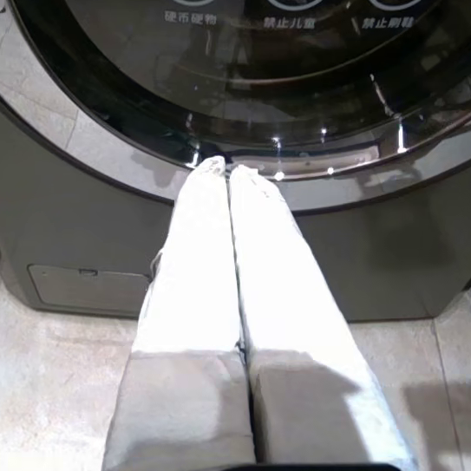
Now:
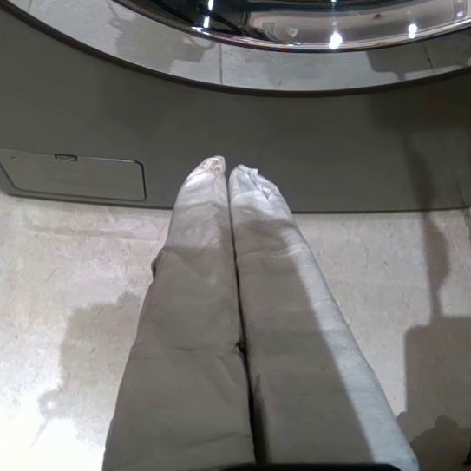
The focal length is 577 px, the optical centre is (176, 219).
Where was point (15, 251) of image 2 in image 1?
[37, 358]
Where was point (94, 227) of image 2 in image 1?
[108, 337]
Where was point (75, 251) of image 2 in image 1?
[90, 357]
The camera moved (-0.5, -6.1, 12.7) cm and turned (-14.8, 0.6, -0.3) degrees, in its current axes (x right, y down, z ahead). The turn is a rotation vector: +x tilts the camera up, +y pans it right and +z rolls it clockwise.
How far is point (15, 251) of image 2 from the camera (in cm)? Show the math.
Same point in image 1: (37, 358)
Lens distortion: small
With the camera's turn undone = (37, 358) rotated by (14.8, -0.6, 0.3) degrees = (34, 206)
Shift in y = 206 - 251 = -45 px
Pixels from centre = 206 - 219 = -13 px
Depth = (focal length · move down - pixels from centre · move ahead) / shift = (577 · (-6.1) - (-13) · 12.7) / (-45) = (-3519.7 - (-165.1)) / (-45) = -3354.6 / (-45) = 74.5 cm
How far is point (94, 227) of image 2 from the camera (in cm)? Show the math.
Same point in image 1: (108, 337)
Lens distortion: small
With the camera's turn undone = (108, 337) rotated by (14.8, -0.6, 0.3) degrees = (103, 186)
Shift in y = 186 - 227 = -41 px
Pixels from centre = 186 - 219 = -33 px
Depth = (focal length · move down - pixels from centre · move ahead) / shift = (577 · (-6.1) - (-33) · 12.7) / (-41) = (-3519.7 - (-419.1)) / (-41) = -3100.6 / (-41) = 75.6 cm
